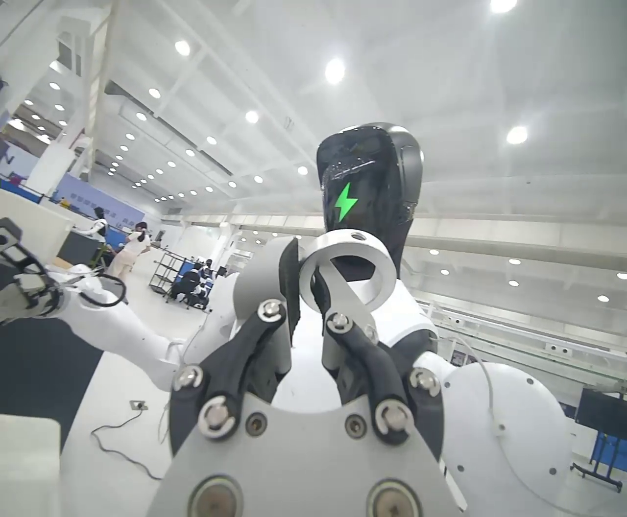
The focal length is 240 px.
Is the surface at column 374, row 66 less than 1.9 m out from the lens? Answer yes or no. No.
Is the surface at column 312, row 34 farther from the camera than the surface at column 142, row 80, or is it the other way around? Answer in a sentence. Ranking the surface at column 312, row 34 and the surface at column 142, row 80 by depth, the farther comes out as the surface at column 142, row 80.
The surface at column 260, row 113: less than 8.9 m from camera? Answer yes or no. Yes.
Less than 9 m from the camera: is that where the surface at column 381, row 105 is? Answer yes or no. Yes.
